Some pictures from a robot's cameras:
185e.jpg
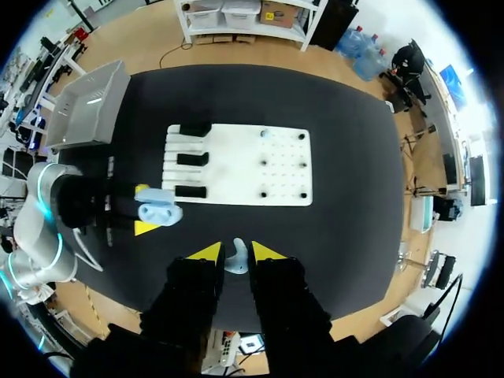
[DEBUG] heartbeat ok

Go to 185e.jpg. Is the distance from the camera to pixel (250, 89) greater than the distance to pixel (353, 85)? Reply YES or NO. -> NO
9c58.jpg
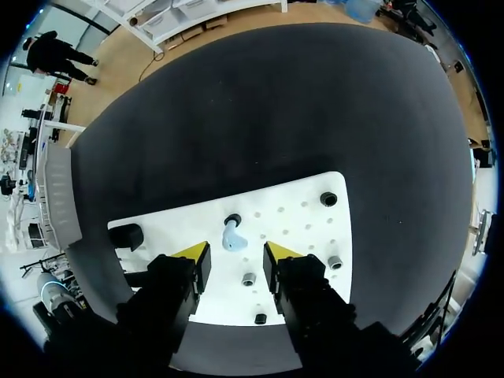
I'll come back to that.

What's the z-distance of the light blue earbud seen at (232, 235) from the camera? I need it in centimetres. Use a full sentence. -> In this image, the depth of the light blue earbud seen at (232, 235) is roughly 11.0 centimeters.
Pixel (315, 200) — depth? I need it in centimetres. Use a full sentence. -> Along the camera's viewing axis, pixel (315, 200) is 12.5 centimeters out.
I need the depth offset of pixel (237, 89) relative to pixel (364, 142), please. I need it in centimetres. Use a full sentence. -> Relative to the camera, pixel (237, 89) is deeper than pixel (364, 142) by 2.3 centimeters.
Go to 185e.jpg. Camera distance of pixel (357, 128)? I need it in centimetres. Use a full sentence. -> Along the camera's viewing axis, pixel (357, 128) is 33.5 centimeters out.
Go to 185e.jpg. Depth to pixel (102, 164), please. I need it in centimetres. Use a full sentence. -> Pixel (102, 164) has a depth from the camera of 31.3 centimeters.
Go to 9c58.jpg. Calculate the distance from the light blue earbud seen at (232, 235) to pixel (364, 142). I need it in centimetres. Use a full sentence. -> Pixel (364, 142) lies at a distance from the light blue earbud seen at (232, 235) of about 13.7 centimeters.
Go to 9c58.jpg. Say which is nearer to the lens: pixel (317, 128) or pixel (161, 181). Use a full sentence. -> Of pixel (317, 128) and pixel (161, 181), the lower depth value goes to pixel (317, 128).
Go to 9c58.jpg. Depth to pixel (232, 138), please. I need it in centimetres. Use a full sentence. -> Along the camera's viewing axis, pixel (232, 138) is 14.3 centimeters out.
